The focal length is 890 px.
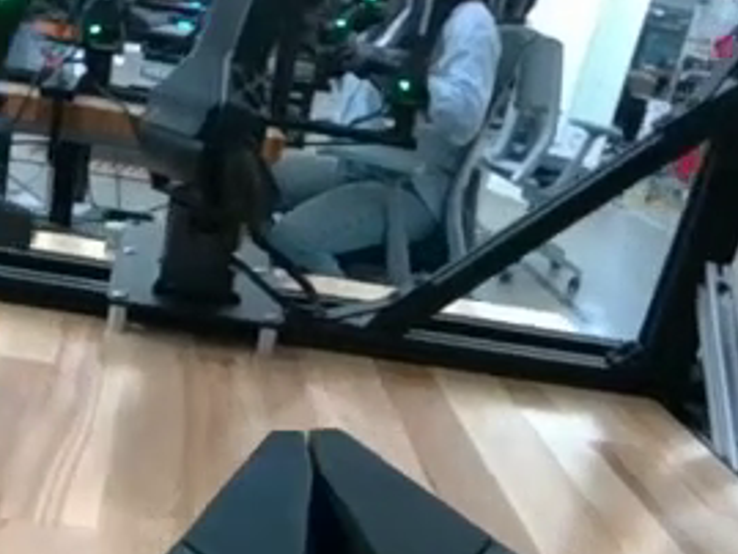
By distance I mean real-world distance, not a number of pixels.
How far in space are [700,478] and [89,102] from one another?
4.305 feet

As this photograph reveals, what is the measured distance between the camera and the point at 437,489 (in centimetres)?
49.9

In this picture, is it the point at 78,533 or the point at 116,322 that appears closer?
the point at 78,533

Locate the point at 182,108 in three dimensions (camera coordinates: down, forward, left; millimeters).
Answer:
(-111, 583, 125)

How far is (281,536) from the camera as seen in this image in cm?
7.4

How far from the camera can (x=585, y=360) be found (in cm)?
72.0

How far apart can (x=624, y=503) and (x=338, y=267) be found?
1.55 m

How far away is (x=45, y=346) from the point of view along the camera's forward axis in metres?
0.55

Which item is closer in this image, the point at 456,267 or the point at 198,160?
the point at 198,160

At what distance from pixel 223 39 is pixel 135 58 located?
53.06 inches

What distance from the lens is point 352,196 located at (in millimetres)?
2027

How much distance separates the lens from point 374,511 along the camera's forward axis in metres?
0.08

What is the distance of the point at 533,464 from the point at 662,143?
0.835 feet

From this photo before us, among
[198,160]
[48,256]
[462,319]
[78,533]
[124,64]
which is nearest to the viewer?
[78,533]

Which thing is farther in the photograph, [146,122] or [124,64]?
[124,64]

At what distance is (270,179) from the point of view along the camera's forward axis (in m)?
0.63

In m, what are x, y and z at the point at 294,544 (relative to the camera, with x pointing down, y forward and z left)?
(0.022, 0.073, 0.006)

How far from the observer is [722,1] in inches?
181.97

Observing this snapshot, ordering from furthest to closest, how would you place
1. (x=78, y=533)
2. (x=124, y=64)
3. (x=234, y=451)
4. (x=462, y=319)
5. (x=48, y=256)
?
(x=124, y=64), (x=462, y=319), (x=48, y=256), (x=234, y=451), (x=78, y=533)

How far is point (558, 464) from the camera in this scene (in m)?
0.57

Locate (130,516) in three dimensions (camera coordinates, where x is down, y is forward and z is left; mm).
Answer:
(112, 399, 111)

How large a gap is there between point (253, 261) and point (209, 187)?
5.74 inches

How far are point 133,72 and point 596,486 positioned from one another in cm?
147.9
